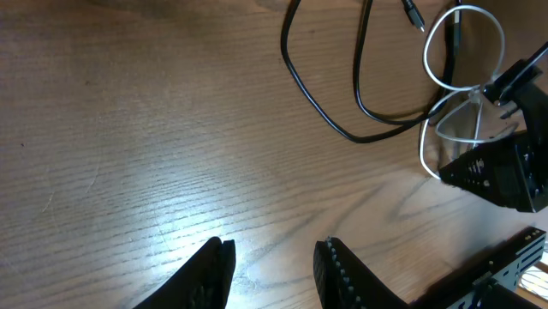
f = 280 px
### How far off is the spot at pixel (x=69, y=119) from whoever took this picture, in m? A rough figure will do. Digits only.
0.17

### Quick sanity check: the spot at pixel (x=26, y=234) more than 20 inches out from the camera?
No

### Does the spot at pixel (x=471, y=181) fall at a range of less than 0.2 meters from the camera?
No

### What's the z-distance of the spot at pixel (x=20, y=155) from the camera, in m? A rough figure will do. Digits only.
0.16

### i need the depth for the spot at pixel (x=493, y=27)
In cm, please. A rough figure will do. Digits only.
33

